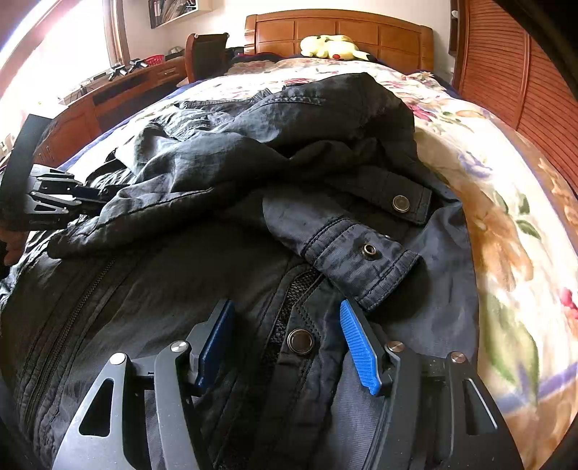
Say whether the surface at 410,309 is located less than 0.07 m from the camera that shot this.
No
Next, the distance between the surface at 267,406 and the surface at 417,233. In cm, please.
Roughly 15.0 cm.
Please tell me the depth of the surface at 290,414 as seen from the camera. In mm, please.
It's about 86 mm away.
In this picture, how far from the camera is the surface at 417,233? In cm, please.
It's 15.1 cm away.
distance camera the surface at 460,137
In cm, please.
Its depth is about 32.6 cm.
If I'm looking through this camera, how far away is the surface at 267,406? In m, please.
About 0.087 m from the camera.
